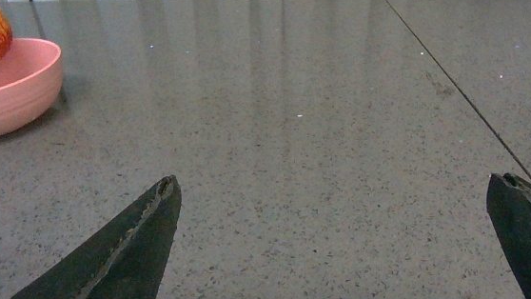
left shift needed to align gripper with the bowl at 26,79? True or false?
True
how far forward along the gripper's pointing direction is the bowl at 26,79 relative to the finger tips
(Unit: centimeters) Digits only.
18.9
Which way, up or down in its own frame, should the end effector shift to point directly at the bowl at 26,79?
down
